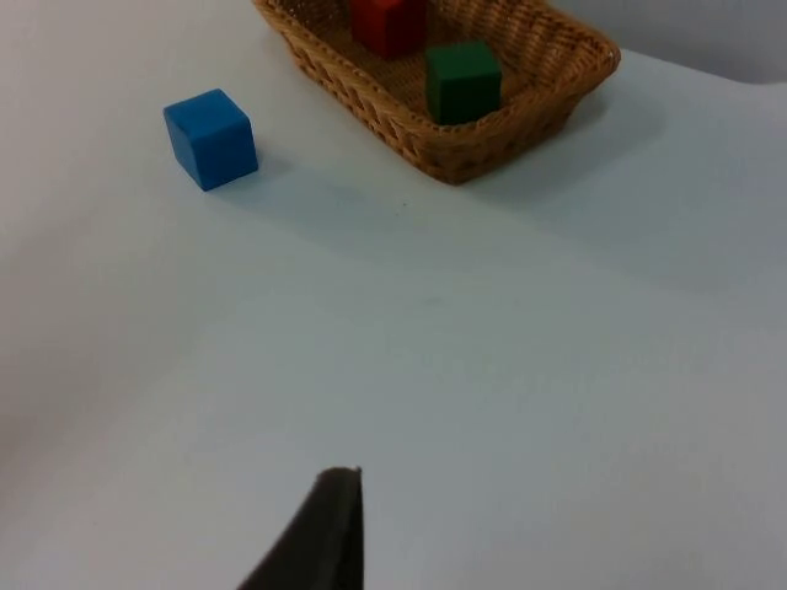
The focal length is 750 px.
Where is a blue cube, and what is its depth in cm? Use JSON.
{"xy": [212, 138], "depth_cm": 56.0}
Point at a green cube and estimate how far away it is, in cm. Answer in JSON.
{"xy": [462, 81], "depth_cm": 57.8}
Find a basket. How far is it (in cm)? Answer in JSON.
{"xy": [492, 144], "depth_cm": 56.5}
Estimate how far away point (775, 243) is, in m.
0.548
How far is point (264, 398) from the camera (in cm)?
46.2
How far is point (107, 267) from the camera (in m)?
0.535
